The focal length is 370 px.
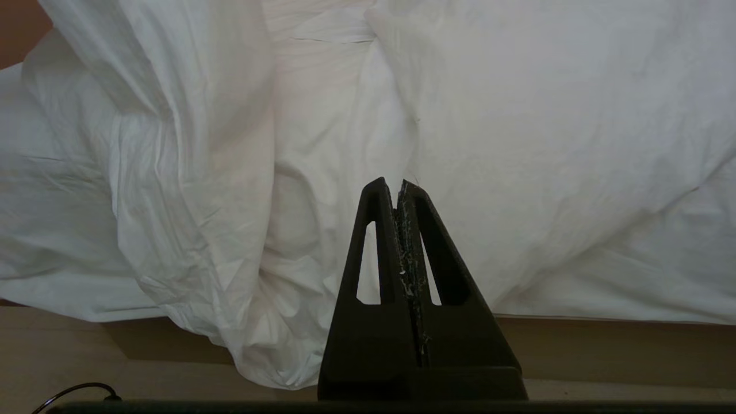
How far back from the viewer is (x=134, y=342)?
76.7cm

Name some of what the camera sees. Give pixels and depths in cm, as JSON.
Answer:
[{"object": "hanging duvet", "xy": [517, 143], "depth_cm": 34.1}]

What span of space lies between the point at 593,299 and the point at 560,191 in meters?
0.20

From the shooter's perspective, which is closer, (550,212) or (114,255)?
(550,212)

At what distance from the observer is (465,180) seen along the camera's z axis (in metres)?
0.34

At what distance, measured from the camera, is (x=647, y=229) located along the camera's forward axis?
40.0cm

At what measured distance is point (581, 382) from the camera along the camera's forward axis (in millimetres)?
719

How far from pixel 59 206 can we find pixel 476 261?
54.1 cm

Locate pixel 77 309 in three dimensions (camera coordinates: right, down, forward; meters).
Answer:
(-0.431, 0.149, 0.544)

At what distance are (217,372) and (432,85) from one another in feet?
2.37

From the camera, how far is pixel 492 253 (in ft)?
1.15

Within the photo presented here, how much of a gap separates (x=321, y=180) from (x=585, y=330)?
0.50 metres

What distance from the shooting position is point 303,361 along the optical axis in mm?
487

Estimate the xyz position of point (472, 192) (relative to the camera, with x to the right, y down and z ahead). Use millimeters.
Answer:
(96, -15, 341)

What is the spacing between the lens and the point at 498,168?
13.39 inches

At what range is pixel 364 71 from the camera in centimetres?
43.5

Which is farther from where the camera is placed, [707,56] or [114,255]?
[114,255]

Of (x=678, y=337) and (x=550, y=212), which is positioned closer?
(x=550, y=212)
